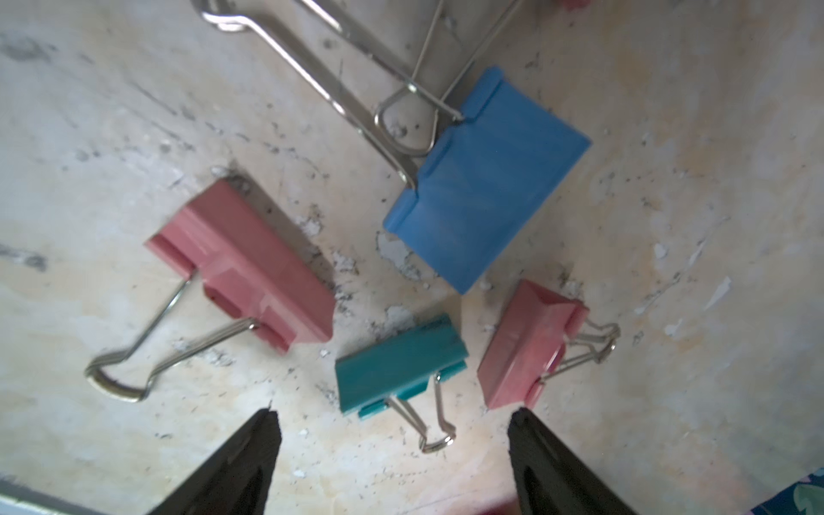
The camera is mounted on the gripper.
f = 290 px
Input: Say the depth of the small teal fold-back binder clip at (384, 374). Measure in inches.
Output: 4.2 inches.
Input: Which way is the pink binder clip at (216, 240) from the gripper, left or right?
Output: Left.
Input: Estimate how far the small teal fold-back binder clip at (384, 374) sits to the left or right of the gripper tips. Measure in inches.
Output: 0.2 inches to the left.
Input: Give the depth of the pink binder clip at (216, 240) relative to the camera. Measure in inches.
Output: 2.8 inches.
Input: Relative to the claw's center line in the wrist camera, how far up or down is the pink binder clip at (216, 240), in inches?
Output: 2.4 inches up.
